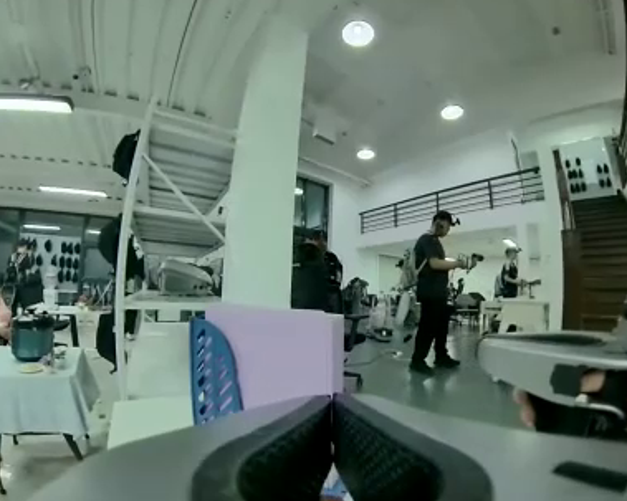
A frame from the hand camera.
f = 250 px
i need the depth for the point at (x=126, y=144)
In m, please. 0.99m
Looking at this photo, would you say the folder at (x=275, y=356) is nearer to the camera than the point at (x=321, y=192)? Yes
Compare the point at (x=181, y=275) with the point at (x=359, y=362): which one is closer to the camera? The point at (x=181, y=275)
which one is more distant the point at (x=258, y=276) or the point at (x=364, y=123) The point at (x=364, y=123)
